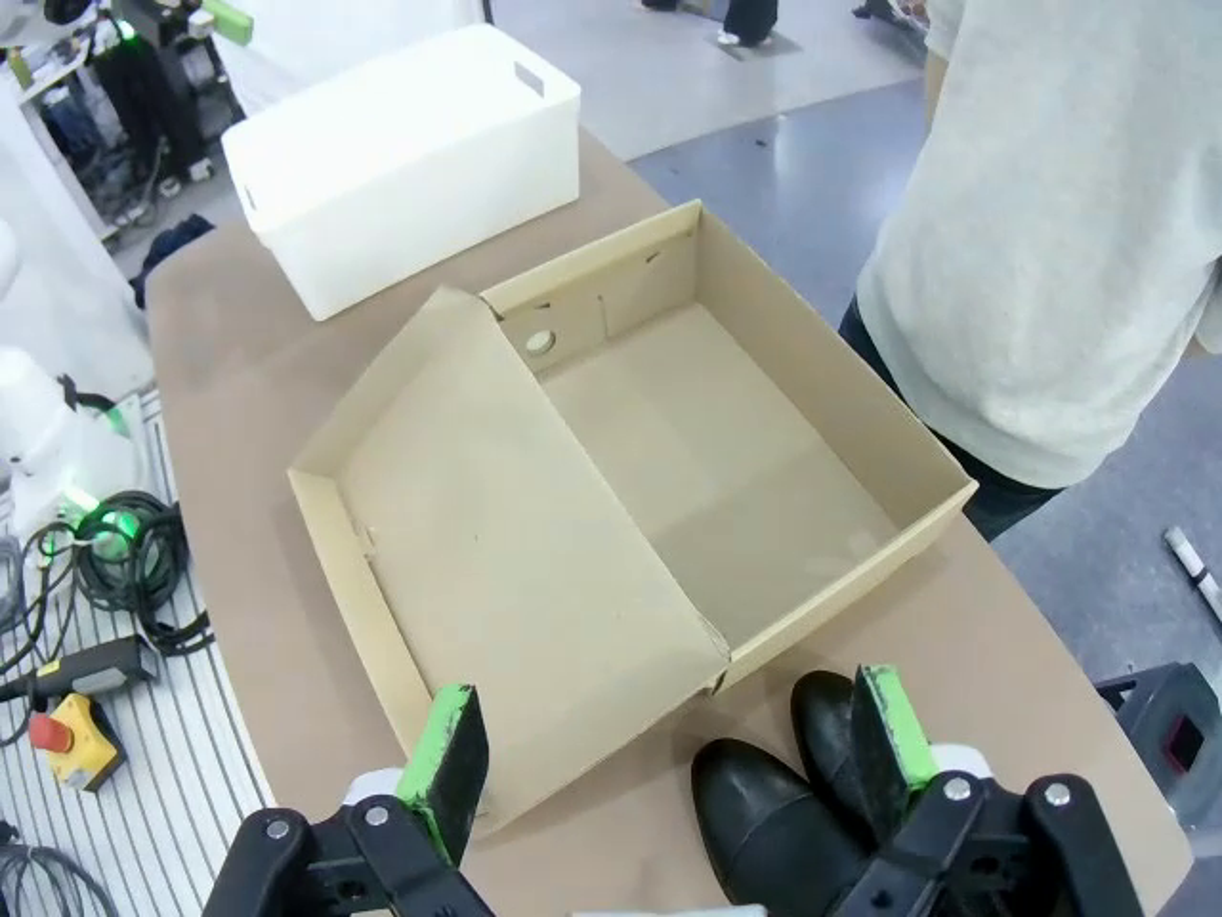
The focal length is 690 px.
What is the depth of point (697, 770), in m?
0.43
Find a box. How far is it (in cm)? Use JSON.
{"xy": [669, 467], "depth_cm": 57.2}
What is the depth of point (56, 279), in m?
1.35
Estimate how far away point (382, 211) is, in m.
0.61
